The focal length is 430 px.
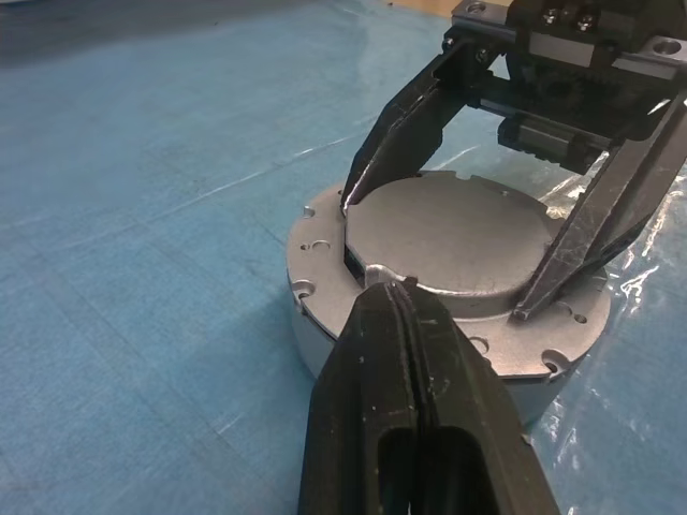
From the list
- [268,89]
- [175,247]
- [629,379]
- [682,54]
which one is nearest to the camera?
[682,54]

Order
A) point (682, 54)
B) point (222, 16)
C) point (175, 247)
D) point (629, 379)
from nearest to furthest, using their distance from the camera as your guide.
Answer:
point (682, 54)
point (629, 379)
point (175, 247)
point (222, 16)

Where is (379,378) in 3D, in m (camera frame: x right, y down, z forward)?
(0.005, 0.018, 0.065)

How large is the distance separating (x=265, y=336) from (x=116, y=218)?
99 mm

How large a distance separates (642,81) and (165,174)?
20.5cm

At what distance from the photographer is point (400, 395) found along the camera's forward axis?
0.204ft

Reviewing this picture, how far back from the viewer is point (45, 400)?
12.4 cm

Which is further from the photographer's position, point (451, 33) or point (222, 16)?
point (222, 16)

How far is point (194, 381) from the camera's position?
13.2 cm

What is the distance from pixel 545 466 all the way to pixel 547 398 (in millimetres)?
28

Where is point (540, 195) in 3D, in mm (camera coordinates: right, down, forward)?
(105, -36, 226)

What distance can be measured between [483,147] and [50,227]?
23.8 cm

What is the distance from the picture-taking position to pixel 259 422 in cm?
12.5

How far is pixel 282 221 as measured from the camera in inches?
7.64

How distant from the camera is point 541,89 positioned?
14.4cm

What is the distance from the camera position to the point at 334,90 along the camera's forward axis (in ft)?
1.03

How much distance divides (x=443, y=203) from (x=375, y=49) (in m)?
0.32

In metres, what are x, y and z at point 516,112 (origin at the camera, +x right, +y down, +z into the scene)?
(0.061, -0.054, 0.148)

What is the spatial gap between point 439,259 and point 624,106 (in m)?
0.08

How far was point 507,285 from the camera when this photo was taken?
104 mm

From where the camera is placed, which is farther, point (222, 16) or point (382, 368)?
point (222, 16)

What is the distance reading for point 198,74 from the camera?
0.32 meters

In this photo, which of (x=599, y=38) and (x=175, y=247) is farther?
(x=175, y=247)
